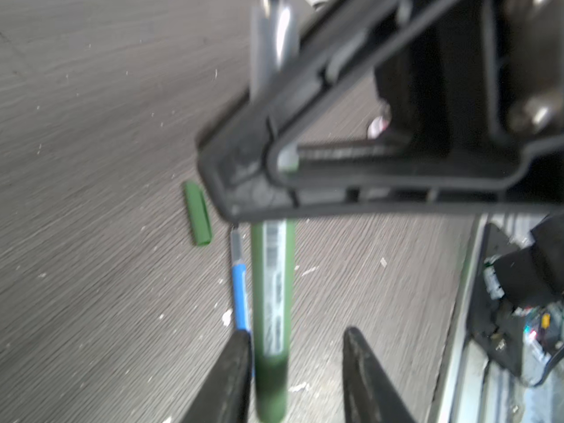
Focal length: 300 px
**Is a 10 inches forward movement of the gripper going to overshoot the blue pen at <239, 270> with the fingertips?**
Yes

**To avoid the blue pen at <239, 270>, does the gripper go right or left?**
Right

